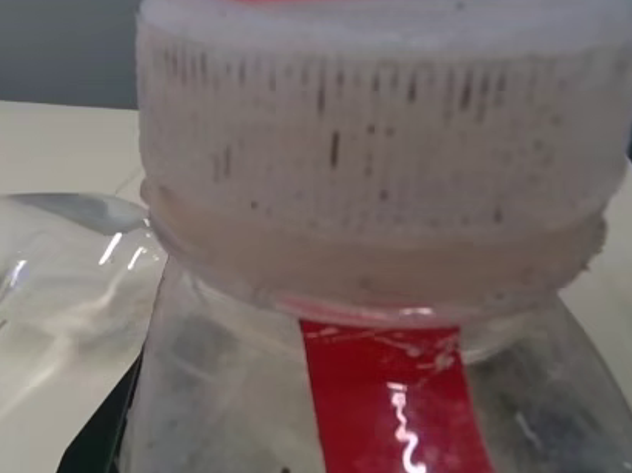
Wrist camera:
viewer distance to the point at (299,80) (inches) ... 2.0
more distant: the point at (366,139) or the point at (54,332) ... point at (54,332)
distance from camera to the point at (62,398) (inches) ... 10.1
the point at (6,412) camera distance (inches) ... 9.7
est. distance the point at (14,278) to the point at (62,398) (inches) ... 2.4
the point at (99,464) depth value (inches) ... 2.5
the point at (14,278) depth (inches) ... 10.6
